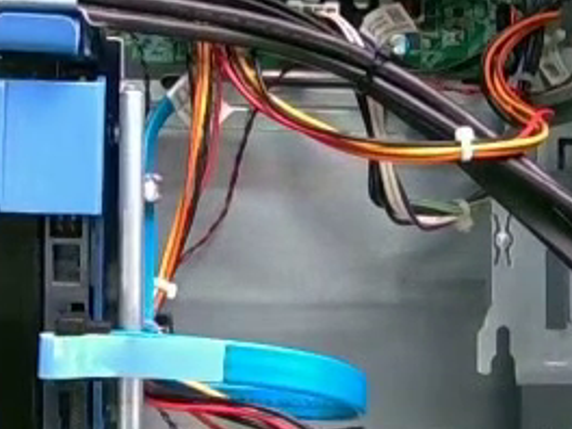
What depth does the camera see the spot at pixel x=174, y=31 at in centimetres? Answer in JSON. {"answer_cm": 24}
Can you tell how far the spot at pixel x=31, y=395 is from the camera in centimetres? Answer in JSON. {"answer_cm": 17}
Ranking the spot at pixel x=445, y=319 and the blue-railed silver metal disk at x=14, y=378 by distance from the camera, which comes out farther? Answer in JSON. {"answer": "spot at pixel x=445, y=319"}
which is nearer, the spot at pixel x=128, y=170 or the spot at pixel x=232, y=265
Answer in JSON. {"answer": "spot at pixel x=128, y=170"}
